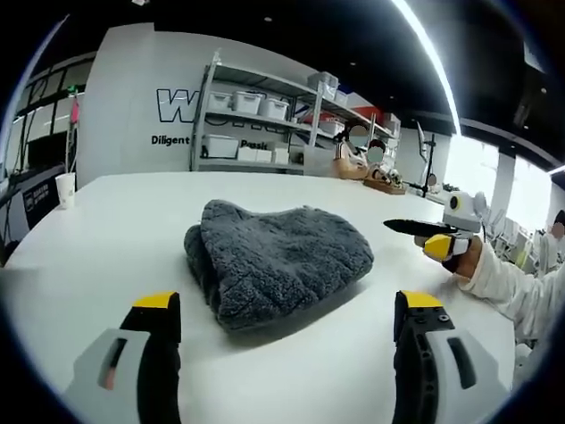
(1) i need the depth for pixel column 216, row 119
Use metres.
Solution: In this image, the depth of pixel column 216, row 119 is roughly 2.3 m.
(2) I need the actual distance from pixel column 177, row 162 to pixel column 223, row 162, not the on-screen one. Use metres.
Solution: Measured in 3D, the distance from pixel column 177, row 162 to pixel column 223, row 162 is 0.7 m.
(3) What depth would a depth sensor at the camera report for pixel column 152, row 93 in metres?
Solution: Pixel column 152, row 93 is at a depth of 1.6 m.
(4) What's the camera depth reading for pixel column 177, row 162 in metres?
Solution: Pixel column 177, row 162 sits 2.2 m from the camera.
